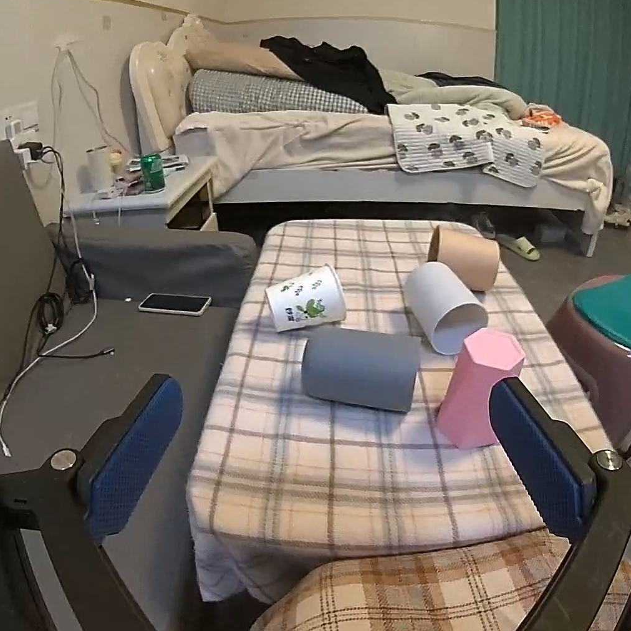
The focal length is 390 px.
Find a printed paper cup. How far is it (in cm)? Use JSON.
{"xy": [306, 297], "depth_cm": 42.3}
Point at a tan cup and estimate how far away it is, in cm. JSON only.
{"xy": [464, 250], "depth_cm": 48.2}
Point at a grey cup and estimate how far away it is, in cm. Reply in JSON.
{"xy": [360, 370], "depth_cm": 32.1}
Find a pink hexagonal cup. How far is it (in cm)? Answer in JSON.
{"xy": [478, 390], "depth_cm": 27.6}
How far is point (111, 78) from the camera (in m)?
1.128
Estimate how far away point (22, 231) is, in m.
0.652
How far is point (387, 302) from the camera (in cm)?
50.2
